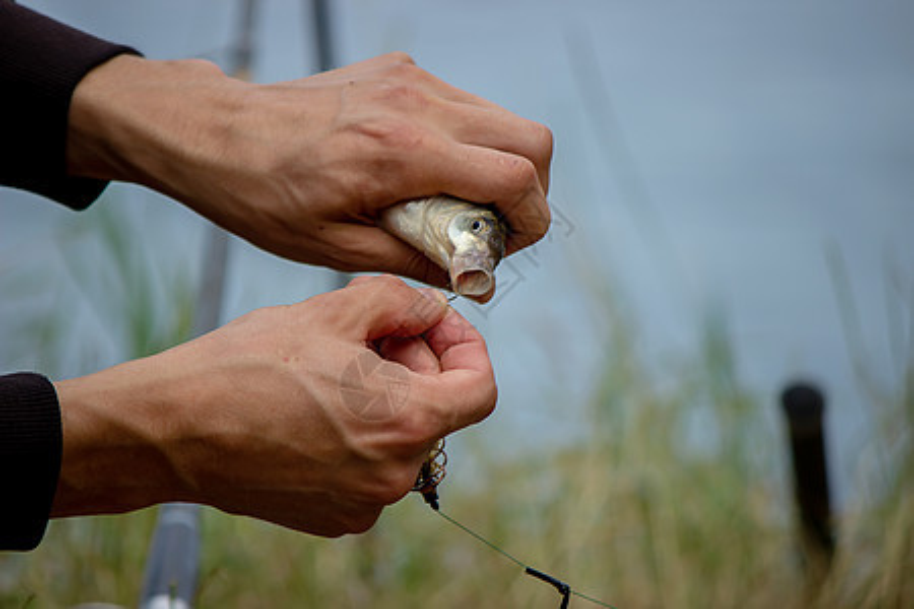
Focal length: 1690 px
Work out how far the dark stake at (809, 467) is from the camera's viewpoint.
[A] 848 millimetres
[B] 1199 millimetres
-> B
